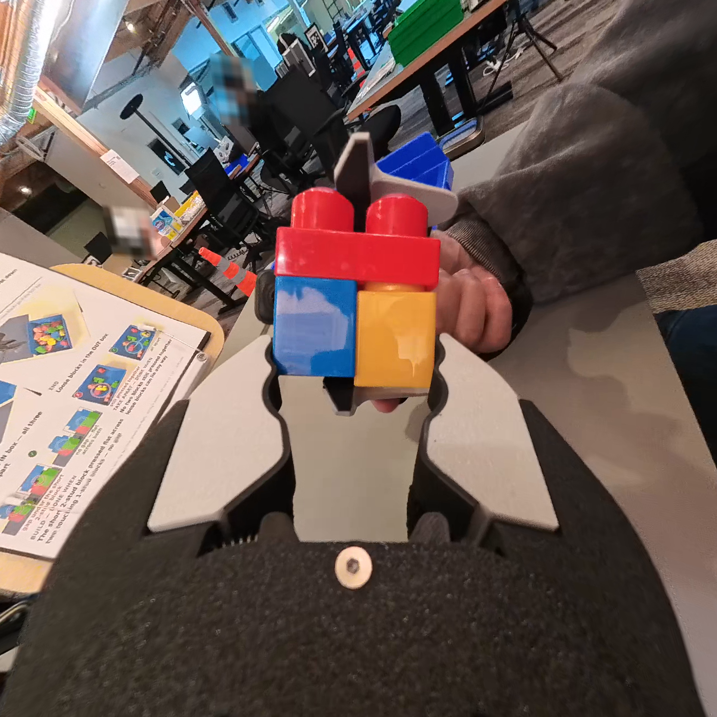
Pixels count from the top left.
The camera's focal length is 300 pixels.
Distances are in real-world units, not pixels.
Euclidean point <415, 28>–point <574, 239>:
1.6 meters
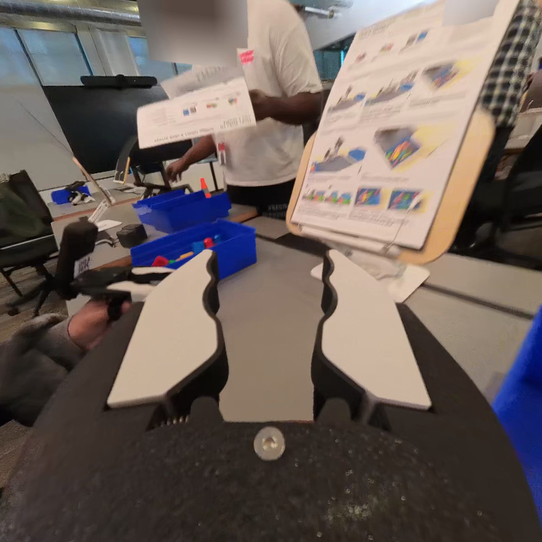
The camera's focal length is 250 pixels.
Euclidean point <139, 97>–point <306, 85>:
3.7 meters
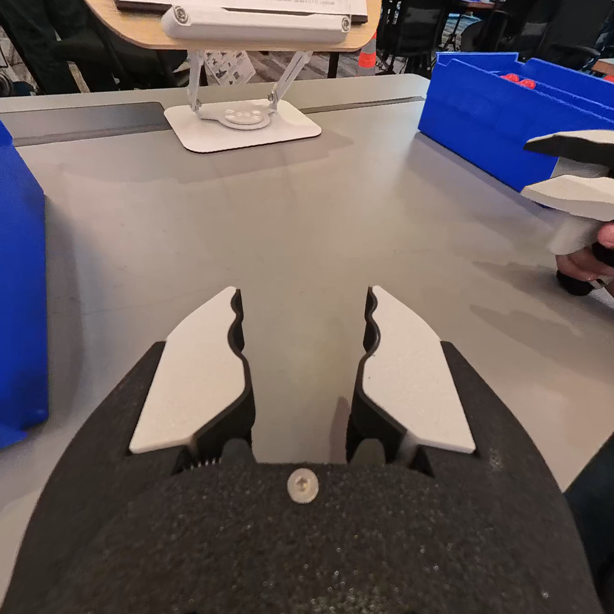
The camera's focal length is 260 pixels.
Euclidean point <486, 260>–point <172, 150>:
0.4 meters
